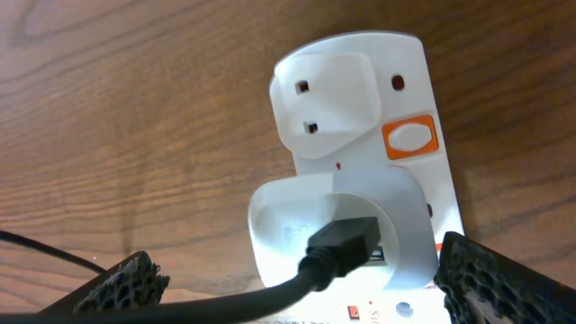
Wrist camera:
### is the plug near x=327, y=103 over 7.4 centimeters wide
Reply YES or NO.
NO

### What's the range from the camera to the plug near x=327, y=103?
12.7 centimeters

